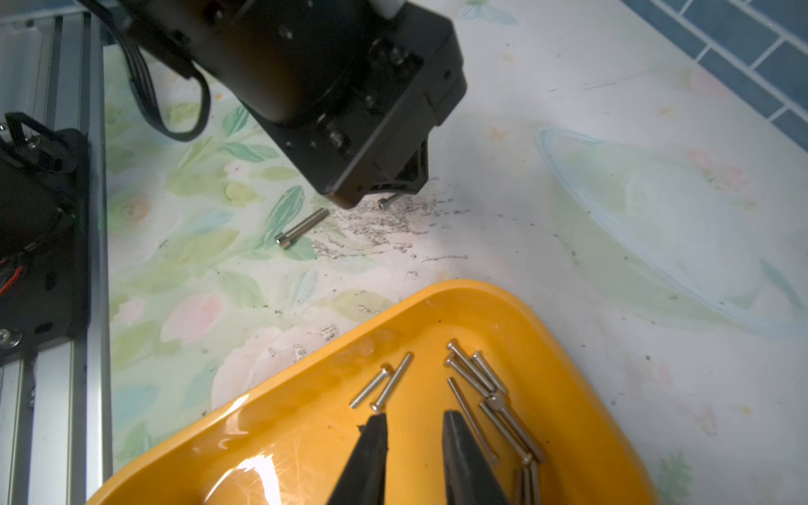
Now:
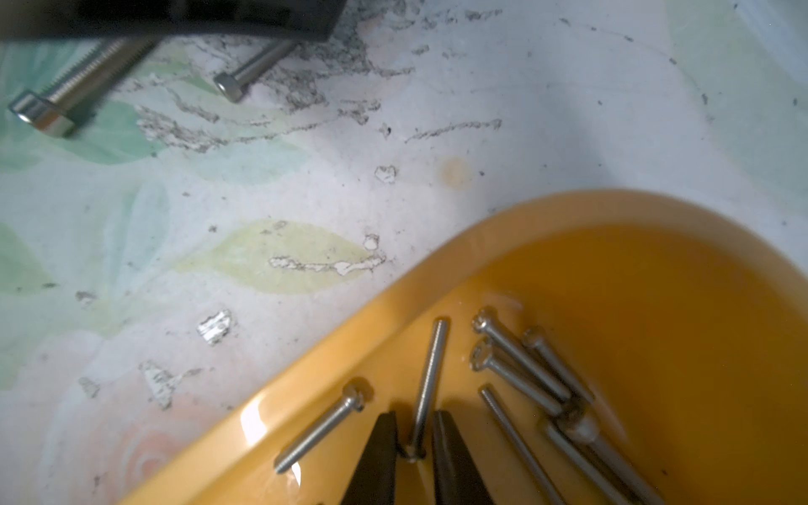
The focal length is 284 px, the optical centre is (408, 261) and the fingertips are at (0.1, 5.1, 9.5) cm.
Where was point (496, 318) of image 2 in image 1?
[457, 344]
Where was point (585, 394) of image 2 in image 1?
[502, 388]
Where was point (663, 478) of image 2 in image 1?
[546, 444]
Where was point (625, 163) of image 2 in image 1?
[525, 279]
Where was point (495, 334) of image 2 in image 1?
[456, 351]
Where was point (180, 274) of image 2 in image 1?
[317, 308]
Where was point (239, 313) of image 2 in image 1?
[339, 328]
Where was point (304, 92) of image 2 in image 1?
[380, 238]
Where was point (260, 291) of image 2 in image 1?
[350, 319]
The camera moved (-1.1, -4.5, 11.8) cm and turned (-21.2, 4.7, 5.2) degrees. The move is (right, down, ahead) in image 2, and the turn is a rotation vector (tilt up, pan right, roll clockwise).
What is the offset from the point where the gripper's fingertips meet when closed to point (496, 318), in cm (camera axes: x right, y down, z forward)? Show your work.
Same point in image 1: (457, 344)
Lens distortion: small, but non-square pixels can throw off triangulation
Depth by eye ≈ 10.2 cm
Right of the camera ≈ 3.2 cm
Down from the camera ≈ 1.9 cm
Offset = (right, down, depth) − fingertips = (3.2, 1.9, 10.2) − (0.1, 5.1, 9.5) = (3.1, -3.2, 0.7) cm
Is that point where the fingertips would close? no
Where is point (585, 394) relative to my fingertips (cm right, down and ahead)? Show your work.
Same point in image 1: (502, 388)
Lens distortion: small
Without the rotation = (502, 388) rotated by (21.2, -4.7, -5.2) degrees = (476, 267)
Shift in y = 267 − 394 = -127 px
Pixels from centre = 267 − 261 = 6 px
Depth = (focal length × move down − pixels from centre × move ahead) ÷ shift = (284 × (-4.5) − 6 × 11.8) ÷ (-127) = (-1278 − 70.8) ÷ (-127) = -1348.8 ÷ (-127) = 10.6 cm
Right of the camera ≈ 6.6 cm
Down from the camera ≈ 4.6 cm
Offset = (right, down, depth) − fingertips = (6.6, 4.6, 10.6) − (0.1, 5.1, 9.5) = (6.5, -0.5, 1.1) cm
Is that point where the fingertips would close? no
